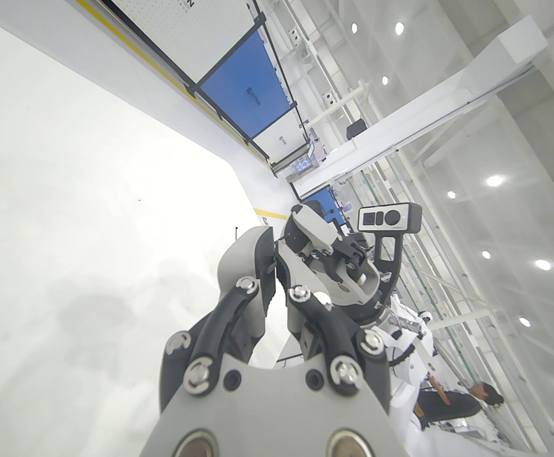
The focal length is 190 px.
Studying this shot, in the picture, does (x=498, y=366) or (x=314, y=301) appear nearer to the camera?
(x=314, y=301)

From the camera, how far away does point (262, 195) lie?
216.0 centimetres

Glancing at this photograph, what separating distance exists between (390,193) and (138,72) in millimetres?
4451

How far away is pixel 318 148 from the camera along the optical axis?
337.1cm

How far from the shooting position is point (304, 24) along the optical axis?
3.660 m

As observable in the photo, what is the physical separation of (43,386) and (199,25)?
5.870 ft

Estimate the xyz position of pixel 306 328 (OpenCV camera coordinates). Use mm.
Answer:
(16, 42, 83)

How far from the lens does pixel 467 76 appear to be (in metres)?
2.336

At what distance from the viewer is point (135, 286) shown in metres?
0.231

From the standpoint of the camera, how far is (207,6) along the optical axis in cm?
115.3

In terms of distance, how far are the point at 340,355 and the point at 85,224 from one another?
0.273 meters

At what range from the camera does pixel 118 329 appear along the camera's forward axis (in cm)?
19.9

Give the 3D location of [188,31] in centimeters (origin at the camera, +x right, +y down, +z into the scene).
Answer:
(-51.6, -126.0, 122.2)

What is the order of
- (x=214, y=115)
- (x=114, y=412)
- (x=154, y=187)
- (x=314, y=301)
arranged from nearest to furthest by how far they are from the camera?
(x=314, y=301)
(x=114, y=412)
(x=154, y=187)
(x=214, y=115)

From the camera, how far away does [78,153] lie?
0.235m

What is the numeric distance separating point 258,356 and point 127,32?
1874 mm

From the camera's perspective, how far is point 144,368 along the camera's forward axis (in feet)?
0.674

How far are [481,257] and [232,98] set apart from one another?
15.521 feet

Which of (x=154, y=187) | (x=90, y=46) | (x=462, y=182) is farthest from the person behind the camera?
(x=462, y=182)

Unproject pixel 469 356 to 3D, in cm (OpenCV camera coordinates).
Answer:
(398.7, 249.6, 386.1)

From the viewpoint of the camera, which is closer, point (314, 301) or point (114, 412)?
point (314, 301)

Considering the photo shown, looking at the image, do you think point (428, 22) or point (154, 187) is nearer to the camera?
point (154, 187)

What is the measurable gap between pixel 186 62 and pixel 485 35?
346.4 cm
